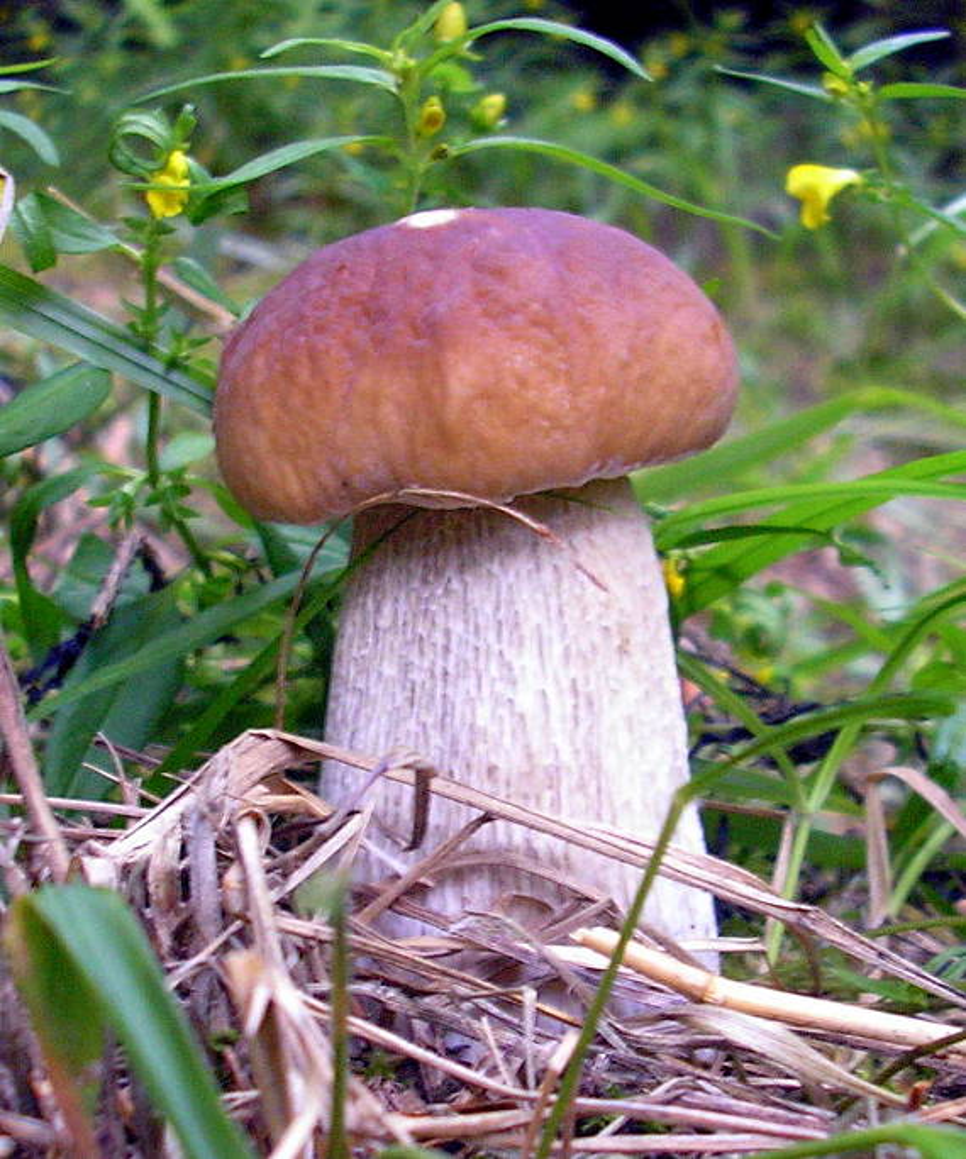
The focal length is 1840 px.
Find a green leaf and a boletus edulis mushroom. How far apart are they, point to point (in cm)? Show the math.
Green leaf: pixel (600, 171), depth ≈ 35.8 cm
Boletus edulis mushroom: pixel (470, 580), depth ≈ 34.1 cm
Offset in the image plane ≈ 8.4 cm
Depth offset = 35.8 − 34.1 = 1.7 cm
Distance = √(offset in the image plane² + depth offset²) = √(8.4² + 1.7²) = 8.6 cm
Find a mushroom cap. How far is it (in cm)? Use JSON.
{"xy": [470, 366], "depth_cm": 30.8}
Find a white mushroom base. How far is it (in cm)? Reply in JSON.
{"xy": [516, 697], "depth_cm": 33.7}
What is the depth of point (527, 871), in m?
0.326
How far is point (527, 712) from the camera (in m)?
0.336
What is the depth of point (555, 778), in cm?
33.4
